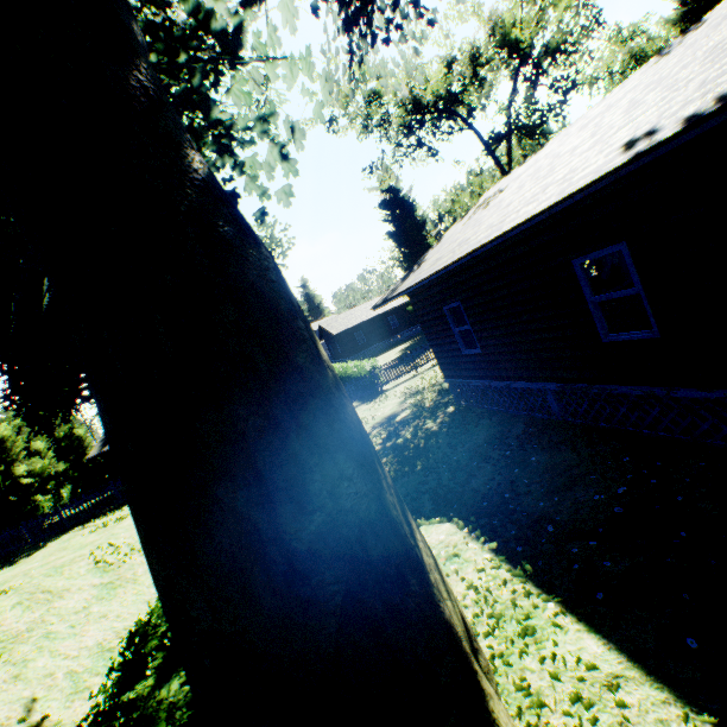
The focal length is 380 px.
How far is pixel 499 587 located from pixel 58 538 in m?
16.1

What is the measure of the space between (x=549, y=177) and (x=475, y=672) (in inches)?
289

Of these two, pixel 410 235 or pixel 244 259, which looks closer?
pixel 244 259

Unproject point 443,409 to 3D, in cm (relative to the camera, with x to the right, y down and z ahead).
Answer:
(299, 170, 1405)

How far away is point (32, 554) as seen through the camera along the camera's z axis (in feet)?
43.0

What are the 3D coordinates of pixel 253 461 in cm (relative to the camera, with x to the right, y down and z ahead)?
(-62, 56, 215)

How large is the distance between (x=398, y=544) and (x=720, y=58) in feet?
20.7

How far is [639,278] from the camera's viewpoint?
5.79m

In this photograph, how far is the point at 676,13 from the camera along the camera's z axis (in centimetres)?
2144

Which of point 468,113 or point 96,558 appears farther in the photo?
point 468,113

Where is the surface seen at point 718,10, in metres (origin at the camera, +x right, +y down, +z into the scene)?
(6.66, -6.63, 7.15)

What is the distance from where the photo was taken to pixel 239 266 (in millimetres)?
2321

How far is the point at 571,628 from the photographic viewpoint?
373 centimetres

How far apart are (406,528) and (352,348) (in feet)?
150

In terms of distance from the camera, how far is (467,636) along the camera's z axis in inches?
118

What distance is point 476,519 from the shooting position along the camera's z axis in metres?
6.05

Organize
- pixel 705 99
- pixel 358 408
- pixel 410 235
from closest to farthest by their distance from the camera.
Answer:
1. pixel 705 99
2. pixel 358 408
3. pixel 410 235

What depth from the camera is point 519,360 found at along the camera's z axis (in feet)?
30.6

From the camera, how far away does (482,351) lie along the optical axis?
10.6m

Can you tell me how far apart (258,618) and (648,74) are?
428 inches

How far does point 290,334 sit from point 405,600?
1714 millimetres

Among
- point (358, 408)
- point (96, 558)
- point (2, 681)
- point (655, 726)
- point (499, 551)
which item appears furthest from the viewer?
point (358, 408)

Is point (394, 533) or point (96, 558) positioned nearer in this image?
point (394, 533)
